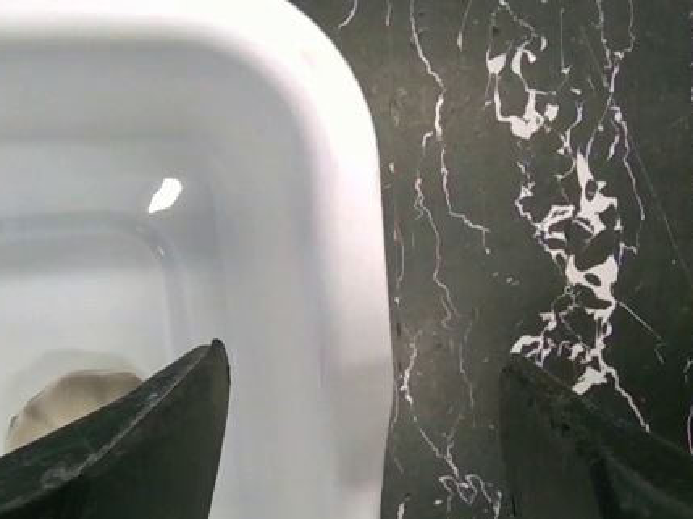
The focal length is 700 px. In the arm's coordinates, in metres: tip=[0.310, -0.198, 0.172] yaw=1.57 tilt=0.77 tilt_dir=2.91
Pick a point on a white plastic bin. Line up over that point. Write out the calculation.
White plastic bin: at (36, 154)
Spot straight below the gripper: (346, 351)
Error right in the image ≈ -0.098 m
Error up in the image ≈ 0.052 m
Image right, in the arm's axes = (cos(yaw), sin(yaw)) = (cos(1.57), sin(1.57)) = (0.001, 1.000)
Image up, in the arm's axes = (-sin(yaw), cos(yaw)) = (-1.000, 0.001)
Move = error right × image right + error up × image up = -0.098 × (0.001, 1.000) + 0.052 × (-1.000, 0.001) = (-0.052, -0.098) m
New position = tip + move = (0.310, -0.198) + (-0.052, -0.098) = (0.258, -0.296) m
Length of the move = √((-0.052)² + (-0.098)²) = 0.111 m
Lined up already (within 0.02 m)? 0.111 ≥ 0.02, so no
